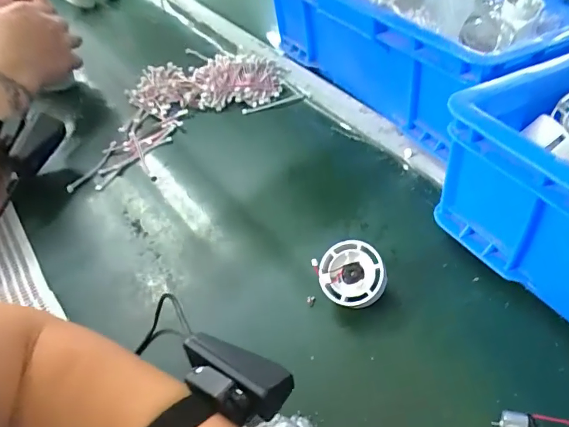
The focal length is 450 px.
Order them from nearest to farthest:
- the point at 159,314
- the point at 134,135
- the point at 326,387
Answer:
the point at 326,387 < the point at 159,314 < the point at 134,135

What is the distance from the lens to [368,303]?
0.373 meters

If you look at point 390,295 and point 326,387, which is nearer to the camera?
point 326,387

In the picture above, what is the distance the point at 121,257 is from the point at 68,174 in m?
0.152

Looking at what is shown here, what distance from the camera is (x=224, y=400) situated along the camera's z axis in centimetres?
25.5

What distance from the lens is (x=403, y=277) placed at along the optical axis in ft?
1.291

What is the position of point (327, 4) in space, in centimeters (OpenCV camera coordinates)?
(5.5, -23.9, 55.4)

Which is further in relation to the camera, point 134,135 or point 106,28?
point 106,28

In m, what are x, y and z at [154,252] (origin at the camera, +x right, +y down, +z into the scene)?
(-0.124, 0.041, 0.458)

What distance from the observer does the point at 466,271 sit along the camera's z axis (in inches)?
15.09

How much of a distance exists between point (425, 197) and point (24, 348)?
35.9 centimetres

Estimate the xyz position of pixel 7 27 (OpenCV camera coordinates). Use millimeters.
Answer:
(-308, -205, 597)

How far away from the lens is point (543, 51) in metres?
0.403

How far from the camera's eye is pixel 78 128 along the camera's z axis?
25.26 inches

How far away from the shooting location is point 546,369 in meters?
0.306

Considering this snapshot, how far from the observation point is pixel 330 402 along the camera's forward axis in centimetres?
32.3

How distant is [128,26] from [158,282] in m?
0.605

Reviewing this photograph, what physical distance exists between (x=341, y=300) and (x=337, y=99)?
1.094 feet

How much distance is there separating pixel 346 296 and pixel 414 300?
0.065 m

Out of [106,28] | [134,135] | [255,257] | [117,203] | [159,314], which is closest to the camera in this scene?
[159,314]

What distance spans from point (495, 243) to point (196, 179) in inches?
13.03

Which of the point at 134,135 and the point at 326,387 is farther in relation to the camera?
the point at 134,135

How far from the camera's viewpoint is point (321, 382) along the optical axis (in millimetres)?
335
